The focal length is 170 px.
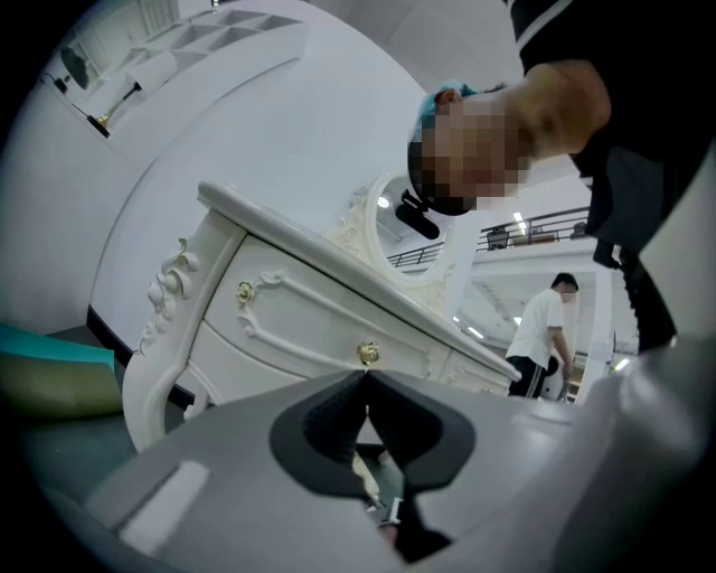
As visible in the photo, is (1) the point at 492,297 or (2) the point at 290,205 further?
(1) the point at 492,297

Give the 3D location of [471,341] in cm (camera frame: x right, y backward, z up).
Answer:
(23.5, -31.4, -11.6)

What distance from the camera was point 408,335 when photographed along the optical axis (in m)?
0.257

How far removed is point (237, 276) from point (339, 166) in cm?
67.4

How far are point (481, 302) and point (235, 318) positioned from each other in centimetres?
501.8

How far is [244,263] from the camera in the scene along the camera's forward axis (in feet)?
0.549

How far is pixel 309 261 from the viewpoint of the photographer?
0.590 feet

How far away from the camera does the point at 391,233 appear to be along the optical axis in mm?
733

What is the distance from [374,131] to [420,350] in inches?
38.86

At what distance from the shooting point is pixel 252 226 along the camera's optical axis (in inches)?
6.40

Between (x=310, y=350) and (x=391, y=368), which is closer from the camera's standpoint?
(x=310, y=350)

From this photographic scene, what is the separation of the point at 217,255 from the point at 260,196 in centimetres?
49.9

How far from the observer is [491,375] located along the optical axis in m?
0.358

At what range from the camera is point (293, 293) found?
0.176 metres

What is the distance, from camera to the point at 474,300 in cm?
405.8

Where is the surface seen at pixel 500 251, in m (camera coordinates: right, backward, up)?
(2.461, -2.456, 0.646)

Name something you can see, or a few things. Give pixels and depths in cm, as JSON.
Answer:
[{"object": "dressing table", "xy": [301, 326], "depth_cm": 18.0}]

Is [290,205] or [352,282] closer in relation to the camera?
[352,282]
